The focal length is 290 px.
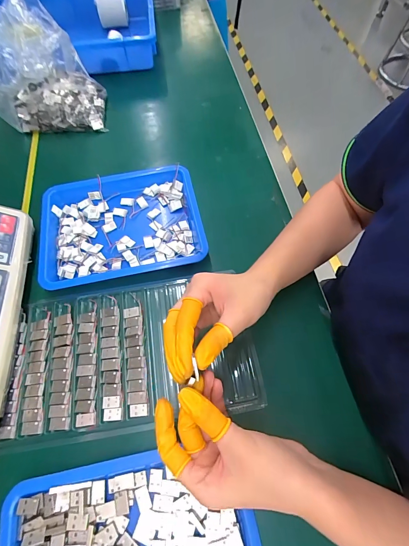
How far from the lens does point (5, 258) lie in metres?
0.352

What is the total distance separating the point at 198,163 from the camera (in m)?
0.498

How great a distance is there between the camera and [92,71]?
584 millimetres

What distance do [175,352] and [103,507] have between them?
16.9 centimetres

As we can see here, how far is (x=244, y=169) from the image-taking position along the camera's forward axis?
48.1 centimetres

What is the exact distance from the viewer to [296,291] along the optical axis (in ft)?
1.194

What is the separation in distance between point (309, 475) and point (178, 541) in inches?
5.55

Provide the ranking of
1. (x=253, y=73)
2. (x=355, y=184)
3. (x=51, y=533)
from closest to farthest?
(x=51, y=533) < (x=355, y=184) < (x=253, y=73)

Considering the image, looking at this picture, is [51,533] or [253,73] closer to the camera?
[51,533]

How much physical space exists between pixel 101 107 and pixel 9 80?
0.153 m

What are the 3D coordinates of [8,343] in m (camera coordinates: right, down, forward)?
(-0.224, 0.081, 0.325)

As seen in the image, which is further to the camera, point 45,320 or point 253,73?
point 253,73

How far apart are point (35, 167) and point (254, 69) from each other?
192.1 cm

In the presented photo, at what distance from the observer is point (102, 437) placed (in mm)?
298

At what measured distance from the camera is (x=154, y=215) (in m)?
0.424

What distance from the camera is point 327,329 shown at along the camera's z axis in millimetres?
357

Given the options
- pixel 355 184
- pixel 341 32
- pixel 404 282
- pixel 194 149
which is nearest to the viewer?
pixel 404 282

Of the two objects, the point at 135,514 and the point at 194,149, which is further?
the point at 194,149

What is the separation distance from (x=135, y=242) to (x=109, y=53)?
418 millimetres

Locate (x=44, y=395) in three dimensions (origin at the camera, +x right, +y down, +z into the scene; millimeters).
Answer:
(-175, 133, 310)

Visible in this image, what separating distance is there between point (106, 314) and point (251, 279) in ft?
0.608

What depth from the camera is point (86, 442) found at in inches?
11.69

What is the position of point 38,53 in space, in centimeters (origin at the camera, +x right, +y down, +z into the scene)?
(-25.3, -33.3, 43.4)
